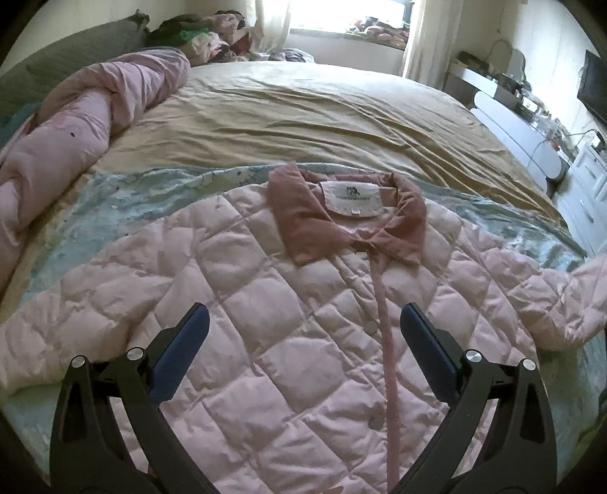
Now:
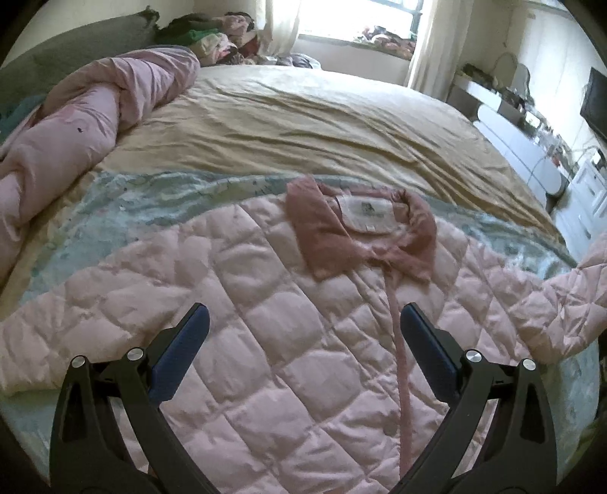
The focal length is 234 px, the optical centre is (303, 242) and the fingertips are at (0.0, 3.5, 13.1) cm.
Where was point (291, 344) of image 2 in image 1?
[269, 330]
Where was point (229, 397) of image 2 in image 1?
[206, 385]
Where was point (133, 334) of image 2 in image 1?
[117, 322]
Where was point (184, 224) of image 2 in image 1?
[170, 216]
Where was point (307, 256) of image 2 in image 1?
[287, 241]
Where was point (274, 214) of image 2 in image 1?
[256, 202]
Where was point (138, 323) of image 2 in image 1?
[123, 312]
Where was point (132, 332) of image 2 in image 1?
[117, 321]
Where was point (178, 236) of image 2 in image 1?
[163, 228]
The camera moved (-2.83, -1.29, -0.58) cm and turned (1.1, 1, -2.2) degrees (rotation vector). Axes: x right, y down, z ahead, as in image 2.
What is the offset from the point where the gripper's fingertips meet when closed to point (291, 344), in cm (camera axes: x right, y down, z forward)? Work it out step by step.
Match in image 1: (269, 330)
Lens distortion: small
Without the rotation = (269, 330) rotated by (-1.1, -1, 2.2) degrees = (261, 334)
Parallax in x = 261 - 291 = -30 px
Pixels from centre = 261 - 303 = -42 px
Depth = (focal length * move right - pixels from centre * move ahead) / parallax = (234 * (-2.83) - (-42) * (-0.58)) / (-30) = (-662.22 - 24.36) / (-30) = -686.58 / (-30) = 22.9 cm
Right of the camera: about -1.2 cm
Down from the camera: about 10.6 cm
From the fingertips = (right, down, depth) - fingertips = (-1.2, 10.6, 22.9) - (0.0, 3.5, 13.1) = (-1.2, 7.1, 9.8) cm
Between the fingers? no
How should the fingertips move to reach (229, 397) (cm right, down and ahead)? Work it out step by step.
Match in image 1: (206, 385)
Lens distortion: too large to triangulate
Depth by eye: about 17.5 cm
Right of the camera: about -6.9 cm
Down from the camera: about 14.4 cm
From the fingertips = (right, down, depth) - fingertips = (-6.9, 14.4, 17.5) - (0.0, 3.5, 13.1) = (-6.9, 10.9, 4.4) cm
Between the fingers? no
